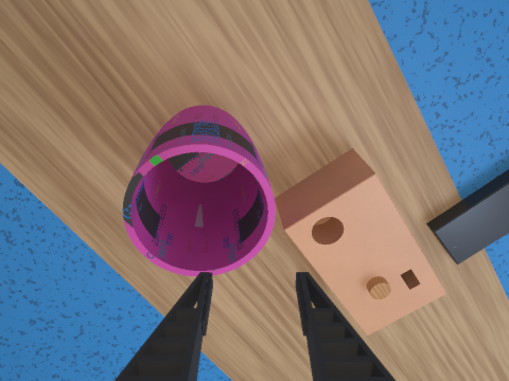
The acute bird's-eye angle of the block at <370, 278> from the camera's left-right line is 56°.
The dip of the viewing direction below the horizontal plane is 63°.
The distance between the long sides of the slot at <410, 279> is 0.3 in.
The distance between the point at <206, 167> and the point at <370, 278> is 4.8 in.
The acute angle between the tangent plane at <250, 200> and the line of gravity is 3°.
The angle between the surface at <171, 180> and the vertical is 8°.
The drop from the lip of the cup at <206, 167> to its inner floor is 3.2 in.
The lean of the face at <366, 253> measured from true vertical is 90°.
